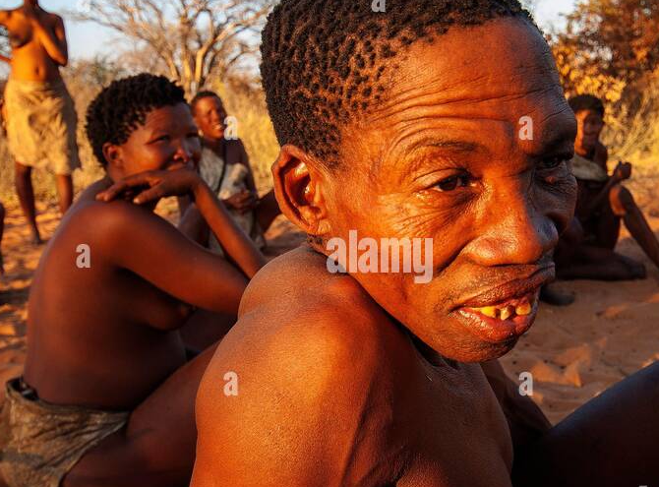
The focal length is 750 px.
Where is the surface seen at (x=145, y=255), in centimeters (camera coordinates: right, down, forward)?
(-67, 5, 280)

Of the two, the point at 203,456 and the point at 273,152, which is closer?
the point at 203,456

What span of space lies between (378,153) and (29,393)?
2173 mm

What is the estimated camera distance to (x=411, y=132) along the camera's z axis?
110cm

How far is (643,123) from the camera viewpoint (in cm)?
1181

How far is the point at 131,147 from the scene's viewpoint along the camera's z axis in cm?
334

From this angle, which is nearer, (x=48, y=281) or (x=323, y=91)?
(x=323, y=91)

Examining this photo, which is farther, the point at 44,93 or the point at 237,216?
the point at 44,93

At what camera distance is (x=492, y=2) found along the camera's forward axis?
1.16 m

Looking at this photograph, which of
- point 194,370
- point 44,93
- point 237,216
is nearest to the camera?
point 194,370

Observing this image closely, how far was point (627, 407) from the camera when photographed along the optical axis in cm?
159

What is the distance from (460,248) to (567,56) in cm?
1146

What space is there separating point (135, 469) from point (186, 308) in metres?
0.67

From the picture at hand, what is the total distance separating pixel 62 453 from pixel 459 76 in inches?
87.1

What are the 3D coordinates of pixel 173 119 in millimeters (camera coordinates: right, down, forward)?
(-672, -532, 3363)

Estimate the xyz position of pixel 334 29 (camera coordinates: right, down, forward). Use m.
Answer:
(0.01, -0.33, 1.18)

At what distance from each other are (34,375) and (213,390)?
202 centimetres

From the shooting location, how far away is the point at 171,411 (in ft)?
8.72

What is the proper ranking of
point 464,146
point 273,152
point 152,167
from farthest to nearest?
point 273,152, point 152,167, point 464,146

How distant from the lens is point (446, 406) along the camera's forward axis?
1.22 meters

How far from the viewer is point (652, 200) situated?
25.7 ft

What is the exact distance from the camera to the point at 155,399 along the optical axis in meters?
2.73

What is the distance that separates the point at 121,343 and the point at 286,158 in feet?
5.99
